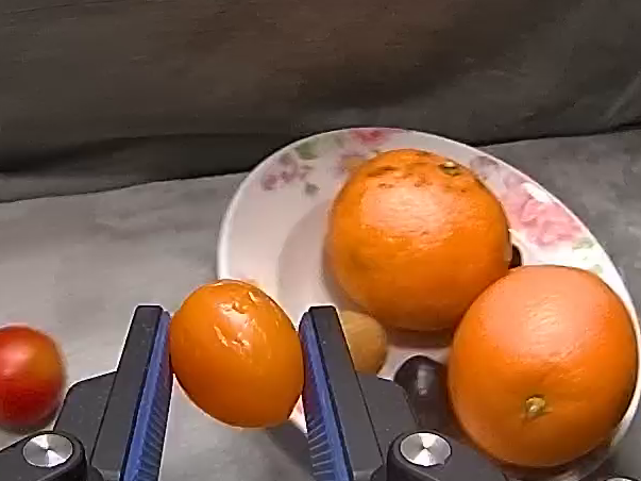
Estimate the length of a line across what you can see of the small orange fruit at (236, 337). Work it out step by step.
Real size ≈ 2.7 cm
Opposite edges: (236, 280), (236, 427)
Size in the image = 427 − 280 = 147 px
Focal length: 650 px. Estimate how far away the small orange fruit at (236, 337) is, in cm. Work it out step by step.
Depth = focal length × real size ÷ size in the image = 650 × 2.7 ÷ 147 = 11.9 cm
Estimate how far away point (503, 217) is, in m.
0.230
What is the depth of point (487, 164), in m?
0.298
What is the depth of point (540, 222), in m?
0.282
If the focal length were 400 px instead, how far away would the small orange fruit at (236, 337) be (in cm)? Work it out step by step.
Depth = focal length × real size ÷ size in the image = 400 × 2.7 ÷ 147 = 7.3 cm
